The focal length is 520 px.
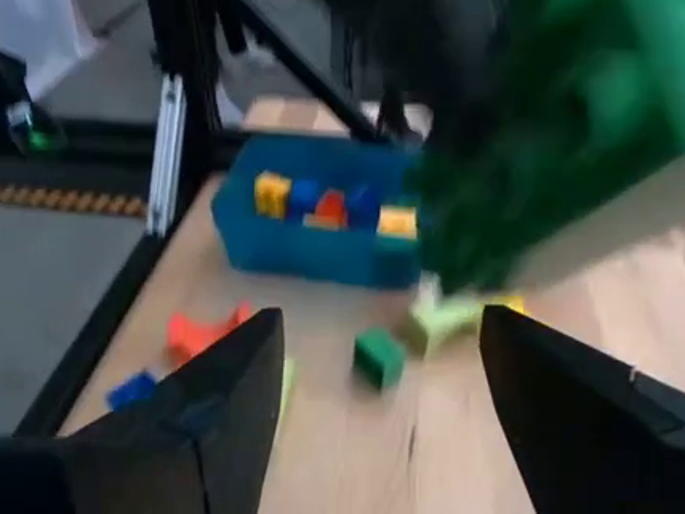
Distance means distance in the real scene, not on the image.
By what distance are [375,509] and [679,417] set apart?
0.276m

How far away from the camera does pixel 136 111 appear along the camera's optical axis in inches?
25.36

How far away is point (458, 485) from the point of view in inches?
12.58

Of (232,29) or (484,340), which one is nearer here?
(484,340)

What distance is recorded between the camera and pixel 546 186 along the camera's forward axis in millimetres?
70

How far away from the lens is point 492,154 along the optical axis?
7.9 centimetres

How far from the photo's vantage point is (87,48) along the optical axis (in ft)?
8.469

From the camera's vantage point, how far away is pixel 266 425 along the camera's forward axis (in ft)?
0.292

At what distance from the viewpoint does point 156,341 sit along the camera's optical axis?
1.299 ft

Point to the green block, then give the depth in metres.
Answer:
[378, 359], 0.357 metres

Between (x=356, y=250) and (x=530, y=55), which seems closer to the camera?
(x=530, y=55)

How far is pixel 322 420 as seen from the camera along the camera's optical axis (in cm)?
35.0

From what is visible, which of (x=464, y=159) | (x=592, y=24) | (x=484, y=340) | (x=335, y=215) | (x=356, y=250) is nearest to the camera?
(x=592, y=24)

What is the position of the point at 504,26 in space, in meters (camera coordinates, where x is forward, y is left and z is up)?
(0.072, -0.022, 0.032)

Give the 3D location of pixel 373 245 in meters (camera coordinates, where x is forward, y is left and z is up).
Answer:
(0.415, -0.024, 0.009)

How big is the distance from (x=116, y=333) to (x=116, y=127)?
321 millimetres

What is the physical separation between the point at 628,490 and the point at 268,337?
5.6cm

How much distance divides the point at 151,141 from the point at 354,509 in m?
0.462
